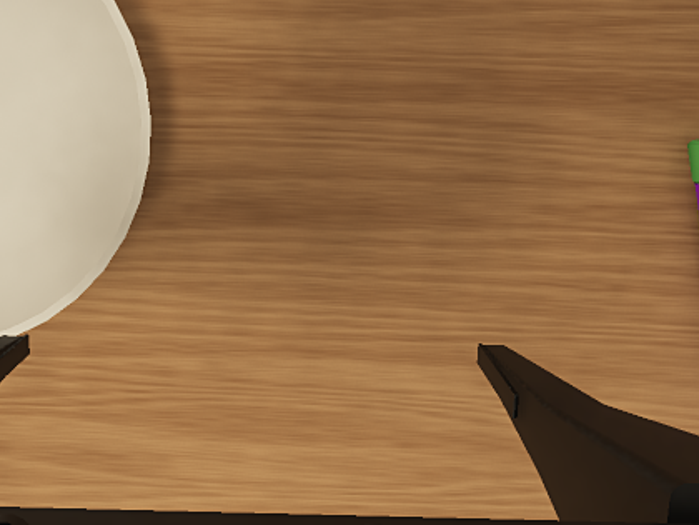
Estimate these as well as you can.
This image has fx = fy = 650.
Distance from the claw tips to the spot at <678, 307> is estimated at 17.9cm.
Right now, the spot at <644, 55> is 18.0cm from the gripper tips.
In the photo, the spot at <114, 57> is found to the left of the gripper.
